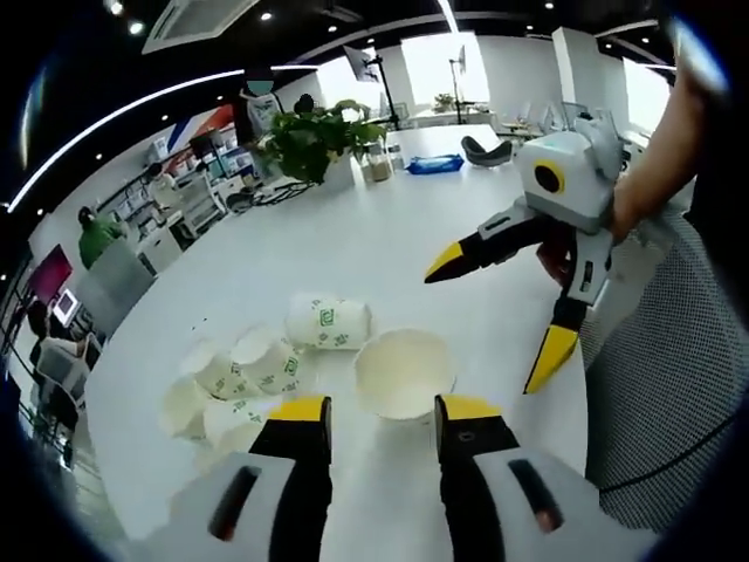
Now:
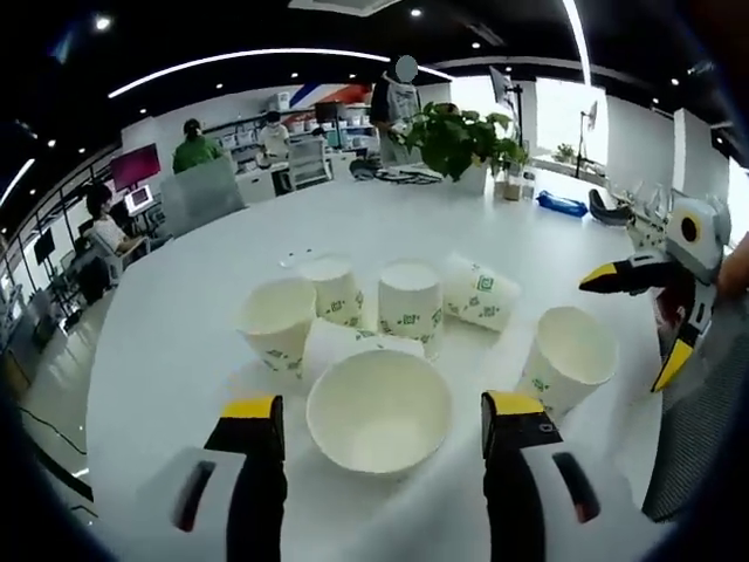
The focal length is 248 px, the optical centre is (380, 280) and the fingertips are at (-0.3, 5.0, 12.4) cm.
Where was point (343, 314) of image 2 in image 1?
[229, 387]
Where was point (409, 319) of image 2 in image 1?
[267, 380]
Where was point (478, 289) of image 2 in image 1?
[322, 325]
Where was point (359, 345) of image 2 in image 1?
[237, 418]
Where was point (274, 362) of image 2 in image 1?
[201, 442]
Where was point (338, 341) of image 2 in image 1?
[223, 418]
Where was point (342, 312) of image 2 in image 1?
[227, 386]
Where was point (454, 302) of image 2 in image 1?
[309, 342]
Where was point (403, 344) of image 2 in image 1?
[269, 403]
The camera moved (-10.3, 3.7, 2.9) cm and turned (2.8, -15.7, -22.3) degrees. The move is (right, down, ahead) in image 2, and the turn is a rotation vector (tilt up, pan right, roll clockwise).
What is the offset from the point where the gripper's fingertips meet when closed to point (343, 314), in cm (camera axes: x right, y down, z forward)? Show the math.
In image 1: (229, 387)
Lens distortion: too large to triangulate
Depth ≈ 22.3 cm
Right of the camera = (x - centre x) * depth / focal length = (343 - 380) * 22.3 / 248 = -3.3 cm
Down from the camera = (y - centre y) * depth / focal length = (314 - 280) * 22.3 / 248 = 3.1 cm
From the fingertips = (right, down, depth) - fingertips = (-3.3, 3.1, 22.3) - (-0.3, 5.0, 12.4) = (-3.0, -1.9, 9.9) cm
Would the fingertips close on that exact spot? no
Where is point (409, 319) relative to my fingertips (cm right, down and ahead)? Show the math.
In image 1: (267, 380)
Lens distortion: too large to triangulate
Depth ≈ 19.6 cm
Right of the camera = (x - centre x) * depth / focal length = (409 - 380) * 19.6 / 248 = 2.3 cm
Down from the camera = (y - centre y) * depth / focal length = (319 - 280) * 19.6 / 248 = 3.1 cm
From the fingertips = (right, down, depth) - fingertips = (2.3, 3.1, 19.6) - (-0.3, 5.0, 12.4) = (2.6, -1.9, 7.2) cm
Would the fingertips close on that exact spot? no
